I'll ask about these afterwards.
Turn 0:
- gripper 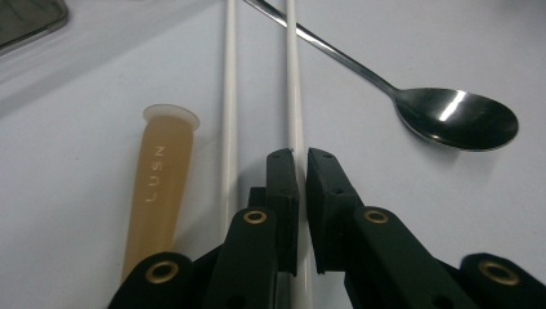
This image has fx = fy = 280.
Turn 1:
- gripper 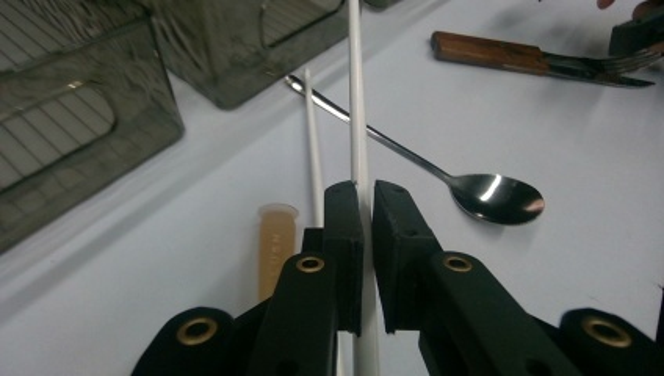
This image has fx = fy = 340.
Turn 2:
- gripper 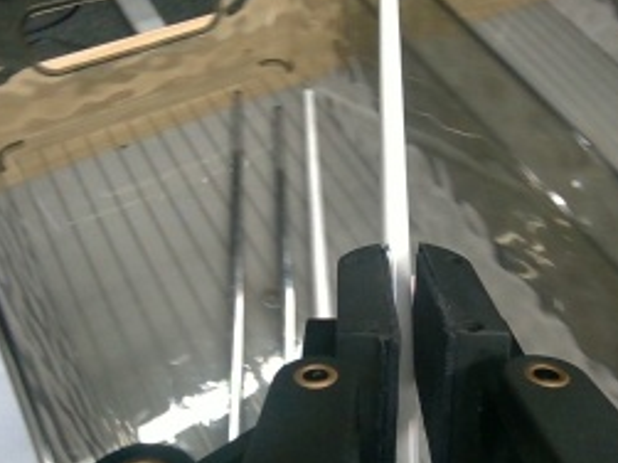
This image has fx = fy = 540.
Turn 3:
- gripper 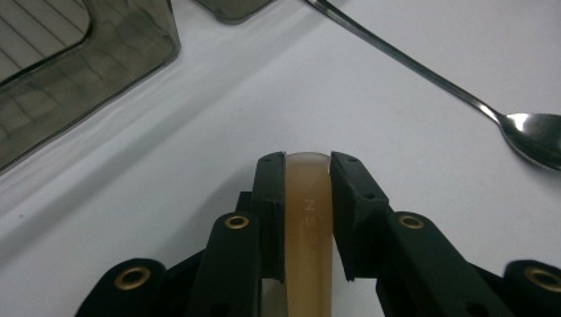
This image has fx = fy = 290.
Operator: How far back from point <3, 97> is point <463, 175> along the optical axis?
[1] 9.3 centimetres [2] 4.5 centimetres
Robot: [2] 4.5 centimetres
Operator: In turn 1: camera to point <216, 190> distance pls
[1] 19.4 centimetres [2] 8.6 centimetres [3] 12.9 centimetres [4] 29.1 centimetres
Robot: [1] 19.4 centimetres
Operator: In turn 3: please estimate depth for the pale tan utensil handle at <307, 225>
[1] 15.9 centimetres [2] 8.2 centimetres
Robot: [2] 8.2 centimetres
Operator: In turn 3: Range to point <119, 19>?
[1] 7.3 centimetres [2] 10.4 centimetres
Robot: [2] 10.4 centimetres
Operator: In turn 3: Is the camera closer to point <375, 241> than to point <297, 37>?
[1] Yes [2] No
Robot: [1] Yes
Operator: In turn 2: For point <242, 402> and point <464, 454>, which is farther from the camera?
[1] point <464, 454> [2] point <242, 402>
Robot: [2] point <242, 402>
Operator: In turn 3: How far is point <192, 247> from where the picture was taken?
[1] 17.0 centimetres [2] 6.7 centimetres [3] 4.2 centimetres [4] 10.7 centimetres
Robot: [4] 10.7 centimetres
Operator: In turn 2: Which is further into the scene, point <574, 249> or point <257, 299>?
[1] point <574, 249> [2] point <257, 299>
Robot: [2] point <257, 299>
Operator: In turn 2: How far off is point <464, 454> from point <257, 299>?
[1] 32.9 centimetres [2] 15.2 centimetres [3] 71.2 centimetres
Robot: [2] 15.2 centimetres
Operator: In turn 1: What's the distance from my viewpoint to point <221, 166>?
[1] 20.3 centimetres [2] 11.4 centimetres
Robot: [1] 20.3 centimetres
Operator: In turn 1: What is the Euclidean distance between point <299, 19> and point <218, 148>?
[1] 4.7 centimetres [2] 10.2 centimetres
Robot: [2] 10.2 centimetres
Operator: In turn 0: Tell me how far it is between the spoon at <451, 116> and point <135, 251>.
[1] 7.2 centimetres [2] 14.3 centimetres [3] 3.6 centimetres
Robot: [2] 14.3 centimetres
